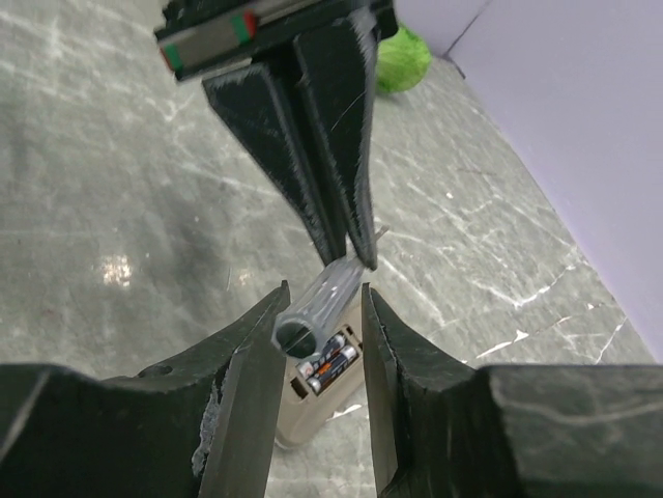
> Estimate the distance from the camera to the spot at (603, 137). I need it in cm. A rough figure will do.
Around 62 centimetres.
> Estimate the distance from the camera to the spot at (53, 77). I need it in cm. A rough figure will do.
Around 28 centimetres.
> Estimate the distance from the camera to the spot at (186, 154). I need it in cm. A rough figure will do.
Around 30 centimetres.
> Estimate the distance from the camera to the spot at (91, 390). I need it in cm. A rough figure will do.
Around 4 centimetres.
> Estimate the distance from the camera to the spot at (107, 102). I need it in cm. A rough figure will do.
Around 29 centimetres.
> Estimate the distance from the camera to the spot at (250, 39). I need it in cm. A rough figure will do.
Around 12 centimetres.
> How far back from the lens is the spot at (327, 205) (cm)? A rough figure will do.
Around 14 centimetres.
> Estimate the true distance between the spot at (327, 205) and the spot at (186, 154). I need it in cm. A rough figure will do.
Around 20 centimetres.
